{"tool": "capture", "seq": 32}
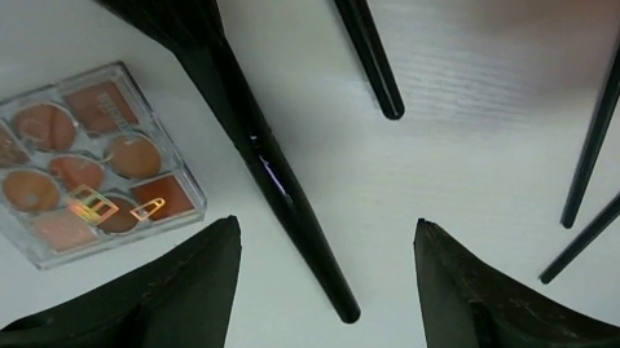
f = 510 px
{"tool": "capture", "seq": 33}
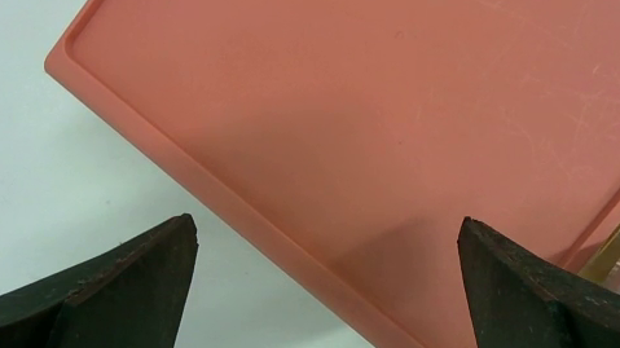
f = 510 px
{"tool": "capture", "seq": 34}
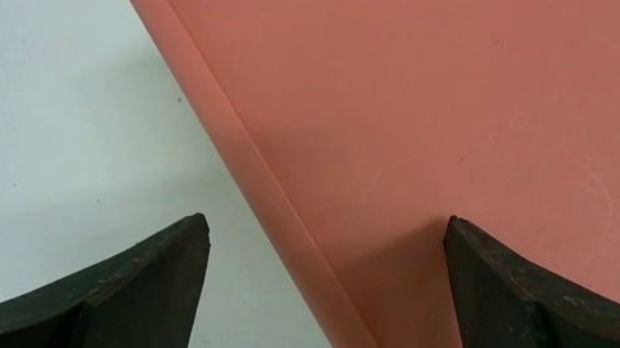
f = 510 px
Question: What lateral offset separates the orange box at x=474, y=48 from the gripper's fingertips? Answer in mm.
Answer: 44 mm right

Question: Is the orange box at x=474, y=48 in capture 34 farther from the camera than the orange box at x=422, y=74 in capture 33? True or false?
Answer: false

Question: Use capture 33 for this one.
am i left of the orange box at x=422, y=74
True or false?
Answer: true

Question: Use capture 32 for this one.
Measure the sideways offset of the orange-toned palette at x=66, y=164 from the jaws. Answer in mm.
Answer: 94 mm left

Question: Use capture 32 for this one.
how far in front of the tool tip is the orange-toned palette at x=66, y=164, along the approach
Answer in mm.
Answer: 35 mm

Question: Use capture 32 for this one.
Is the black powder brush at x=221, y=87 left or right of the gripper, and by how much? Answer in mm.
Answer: 36 mm left

